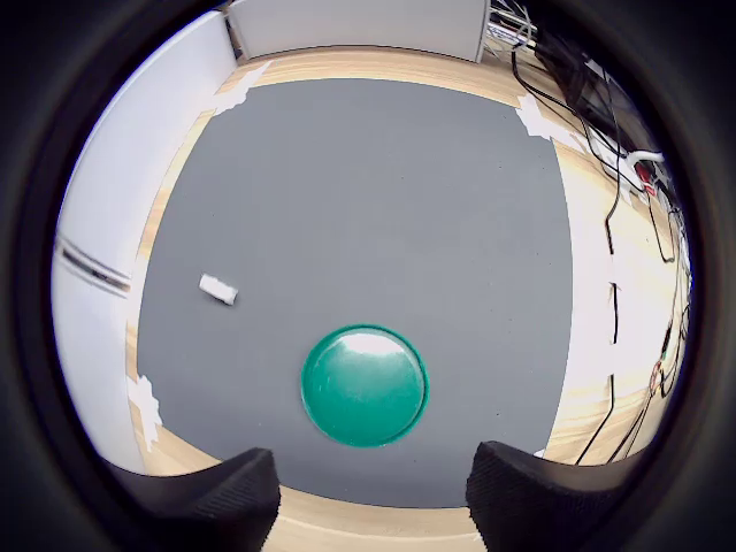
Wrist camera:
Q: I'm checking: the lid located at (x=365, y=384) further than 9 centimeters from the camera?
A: yes
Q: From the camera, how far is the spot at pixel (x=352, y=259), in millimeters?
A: ~233 millimeters
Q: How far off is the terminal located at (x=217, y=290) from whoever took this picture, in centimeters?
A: ~21.4 centimeters
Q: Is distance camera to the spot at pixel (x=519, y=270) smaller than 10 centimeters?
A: no
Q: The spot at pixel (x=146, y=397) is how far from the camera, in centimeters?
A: ~21.9 centimeters
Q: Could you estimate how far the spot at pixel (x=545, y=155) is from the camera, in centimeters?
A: ~24.7 centimeters
